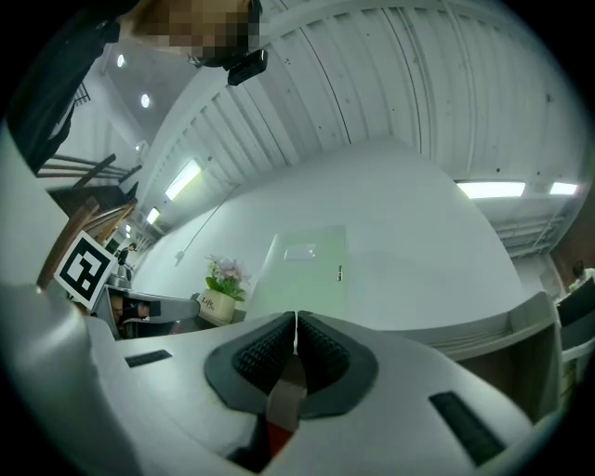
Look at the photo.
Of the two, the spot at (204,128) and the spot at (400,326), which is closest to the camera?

the spot at (400,326)

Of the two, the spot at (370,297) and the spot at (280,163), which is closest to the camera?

the spot at (370,297)

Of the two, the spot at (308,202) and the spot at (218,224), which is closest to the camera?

the spot at (308,202)

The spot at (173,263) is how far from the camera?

43.6 in

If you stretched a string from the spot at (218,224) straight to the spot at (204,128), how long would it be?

55.8 in

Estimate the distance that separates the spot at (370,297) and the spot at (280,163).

66.7 in

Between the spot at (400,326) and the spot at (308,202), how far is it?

26.9 in

